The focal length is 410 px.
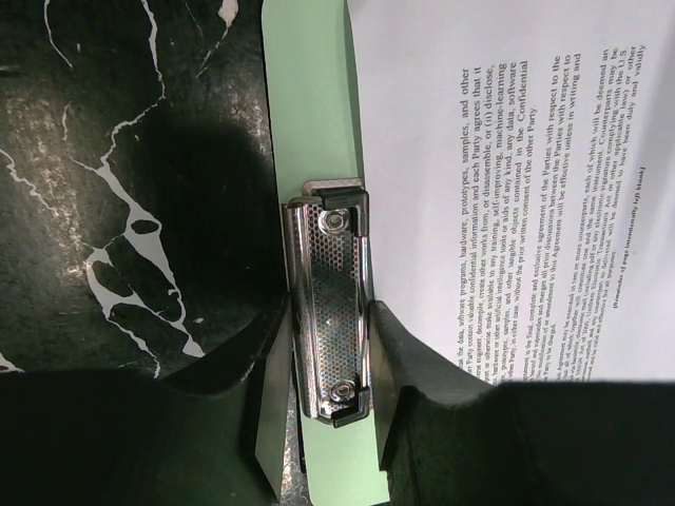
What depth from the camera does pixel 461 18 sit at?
0.435 feet

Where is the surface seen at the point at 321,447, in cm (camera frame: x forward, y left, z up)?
(18.8, 0.8, -8.7)

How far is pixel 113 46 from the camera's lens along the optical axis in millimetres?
103

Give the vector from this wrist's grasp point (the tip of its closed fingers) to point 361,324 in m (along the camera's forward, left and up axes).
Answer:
(0.001, -0.010, -0.005)

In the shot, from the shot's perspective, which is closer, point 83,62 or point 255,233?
point 83,62

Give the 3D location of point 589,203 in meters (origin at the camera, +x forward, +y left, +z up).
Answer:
(0.171, -0.105, 0.022)

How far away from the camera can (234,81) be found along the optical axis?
11.7 cm

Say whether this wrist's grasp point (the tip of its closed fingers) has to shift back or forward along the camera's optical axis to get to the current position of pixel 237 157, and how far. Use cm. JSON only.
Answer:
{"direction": "back", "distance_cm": 2.4}

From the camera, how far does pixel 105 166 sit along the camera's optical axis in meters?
0.113

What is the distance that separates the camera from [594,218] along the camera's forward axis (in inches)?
6.85

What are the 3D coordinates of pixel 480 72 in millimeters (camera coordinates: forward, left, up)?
(140, -48, 63)

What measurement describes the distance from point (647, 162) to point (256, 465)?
19.4 cm

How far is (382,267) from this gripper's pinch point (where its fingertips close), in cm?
2.5

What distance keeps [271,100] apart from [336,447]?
0.154m

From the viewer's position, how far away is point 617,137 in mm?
164

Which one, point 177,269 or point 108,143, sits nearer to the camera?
point 108,143

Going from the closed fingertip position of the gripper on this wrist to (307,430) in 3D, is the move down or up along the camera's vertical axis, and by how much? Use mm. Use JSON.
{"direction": "down", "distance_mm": 57}

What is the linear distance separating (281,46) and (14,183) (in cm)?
8.1

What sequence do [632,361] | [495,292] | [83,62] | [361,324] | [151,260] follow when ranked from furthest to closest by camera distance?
[632,361], [495,292], [361,324], [151,260], [83,62]

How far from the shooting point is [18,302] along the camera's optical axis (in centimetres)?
11.8

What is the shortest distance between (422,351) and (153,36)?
0.105m

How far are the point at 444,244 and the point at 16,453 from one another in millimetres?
148

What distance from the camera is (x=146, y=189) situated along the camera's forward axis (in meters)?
0.119

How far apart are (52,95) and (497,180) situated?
5.69 inches

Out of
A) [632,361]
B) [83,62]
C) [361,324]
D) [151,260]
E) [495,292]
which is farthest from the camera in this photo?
[632,361]

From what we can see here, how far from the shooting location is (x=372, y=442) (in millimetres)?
85

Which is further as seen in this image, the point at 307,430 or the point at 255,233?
the point at 307,430
